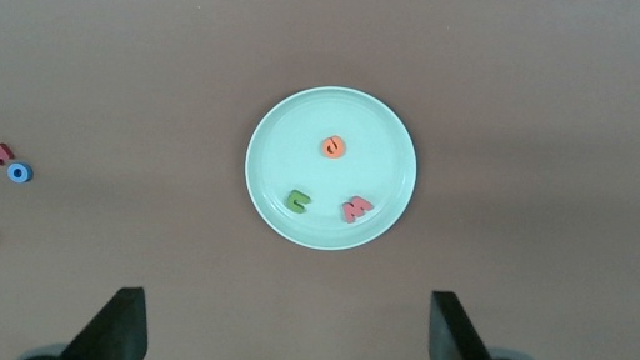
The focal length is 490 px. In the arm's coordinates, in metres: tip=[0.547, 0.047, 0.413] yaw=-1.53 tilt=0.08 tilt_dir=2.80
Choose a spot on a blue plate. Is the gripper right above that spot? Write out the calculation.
Blue plate: pixel (286, 160)
Spot straight below the gripper: (321, 111)
Gap right in the image: about -0.042 m
Gap up in the image: about -0.059 m
Image right, in the arm's axes = (cos(yaw), sin(yaw)) = (cos(-1.53), sin(-1.53)) = (0.041, -0.999)
Image up, in the arm's axes = (-sin(yaw), cos(yaw)) = (0.999, 0.041)
Move = gap right * image right + gap up * image up = -0.042 * (0.041, -0.999) + (-0.059) * (0.999, 0.041) = (-0.061, 0.040) m
Target = tip + move = (0.547, 0.047) + (-0.061, 0.040) = (0.486, 0.087) m
Length of the move = sqrt((-0.061)^2 + 0.040^2) = 0.073 m
Lined up (within 0.02 m)? 0.073 >= 0.02, so no
